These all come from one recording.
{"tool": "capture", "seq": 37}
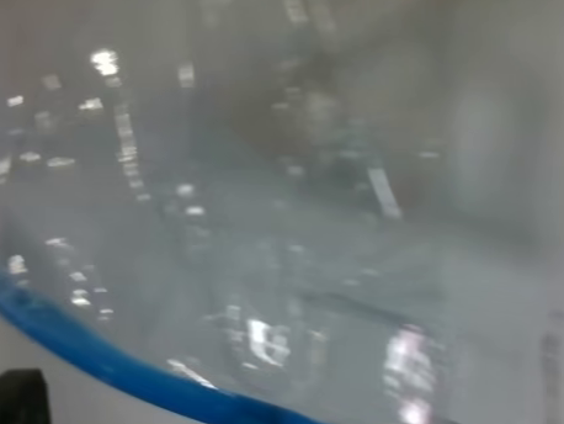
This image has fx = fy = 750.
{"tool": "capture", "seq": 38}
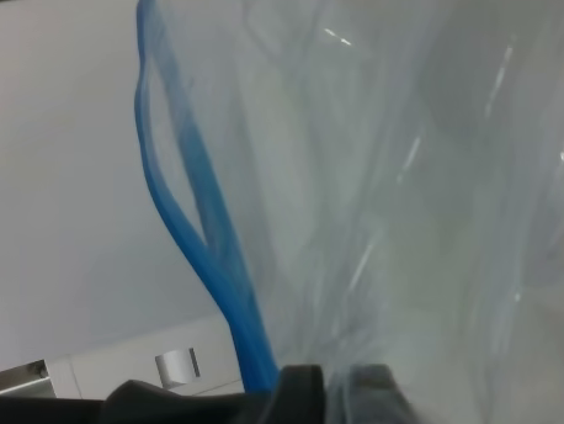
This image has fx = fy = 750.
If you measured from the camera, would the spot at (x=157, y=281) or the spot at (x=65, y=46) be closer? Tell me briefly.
Looks like the spot at (x=65, y=46).
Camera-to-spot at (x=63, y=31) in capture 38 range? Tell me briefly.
Close to 26.1 inches.
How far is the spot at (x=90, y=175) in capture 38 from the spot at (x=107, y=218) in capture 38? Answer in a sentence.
I'd say 2.0 inches.
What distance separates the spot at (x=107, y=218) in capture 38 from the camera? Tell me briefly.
Roughly 29.7 inches from the viewpoint.
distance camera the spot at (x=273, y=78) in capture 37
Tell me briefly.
Depth: 9.5 inches.
